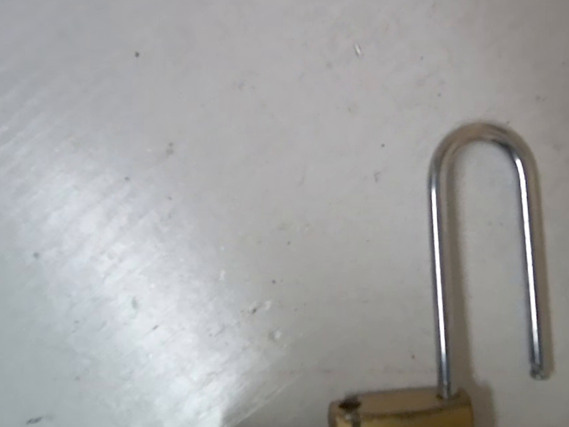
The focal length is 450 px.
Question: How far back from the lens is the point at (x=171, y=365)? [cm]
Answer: about 10.9 cm

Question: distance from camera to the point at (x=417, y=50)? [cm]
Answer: about 9.9 cm

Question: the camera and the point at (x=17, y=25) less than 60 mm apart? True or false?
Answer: false

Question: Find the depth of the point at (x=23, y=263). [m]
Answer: about 0.117 m

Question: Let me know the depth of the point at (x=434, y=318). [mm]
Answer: about 97 mm

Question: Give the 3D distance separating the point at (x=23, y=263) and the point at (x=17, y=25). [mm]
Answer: about 52 mm

